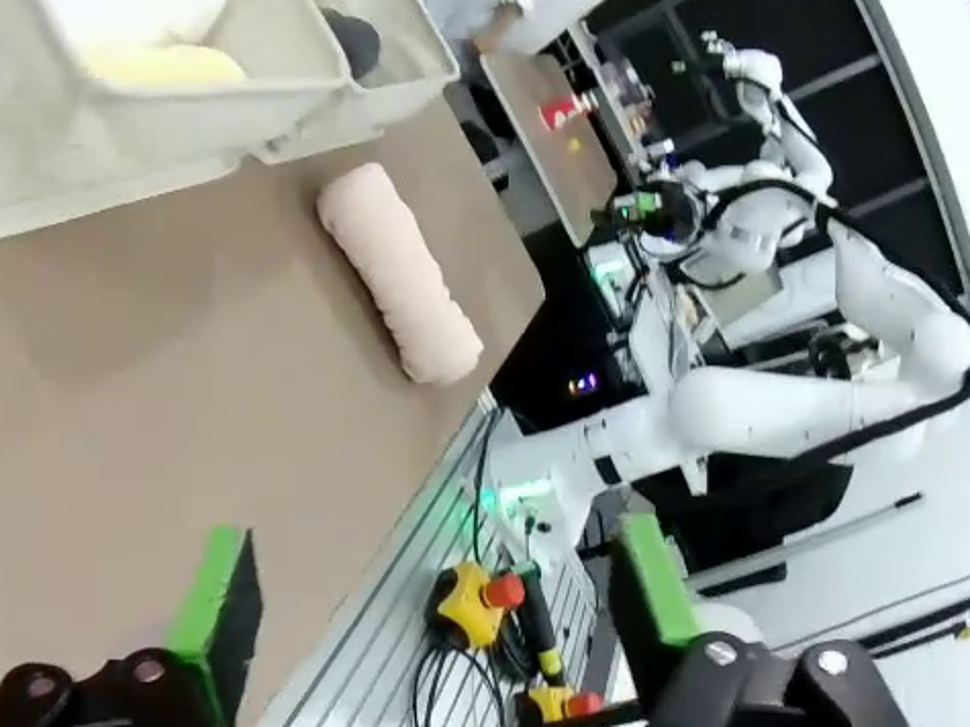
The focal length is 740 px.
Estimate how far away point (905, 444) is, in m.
0.869
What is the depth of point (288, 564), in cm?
47.9
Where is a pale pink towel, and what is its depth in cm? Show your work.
Position in the image: (366, 215)
Endpoints: (343, 175), (458, 379)
Apparent size = √((458 - 343)² + (379 - 175)²) = 234 px
Physical size ≈ 21.5 cm
Depth = focal length × physical size / apparent size = 740 × 21.5 / 234 = 68.0 cm
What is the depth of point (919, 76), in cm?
334.7
